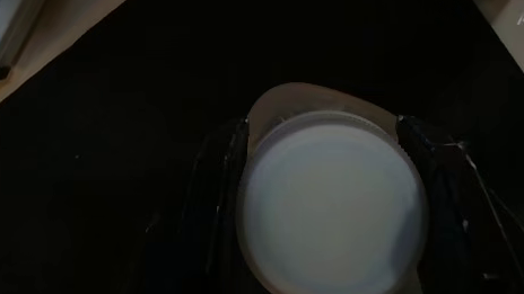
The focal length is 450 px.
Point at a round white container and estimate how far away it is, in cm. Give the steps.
Position in the image: (331, 216)
Opposite edges: (239, 189), (427, 215)
Size in the image = √((427 − 239)² + (215 − 189)²) = 190 px
Real size ≈ 3.5 cm
Distance from the camera = focal length × real size ÷ size in the image = 450 × 3.5 ÷ 190 = 8.3 cm
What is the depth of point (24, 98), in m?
0.524
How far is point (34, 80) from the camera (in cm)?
52.5
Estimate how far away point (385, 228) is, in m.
0.082
